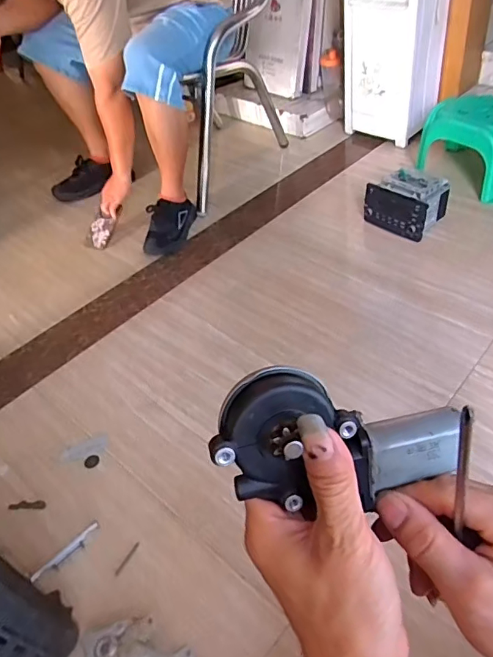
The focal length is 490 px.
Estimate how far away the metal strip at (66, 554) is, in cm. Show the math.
Endpoints: (32, 582), (99, 525)
Physical size ≈ 15.4 cm
Size in the image = √((99 − 32)² + (582 − 525)²) = 88 px
Distance = focal length × physical size ÷ size in the image = 490 × 15.4 ÷ 88 = 85.8 cm
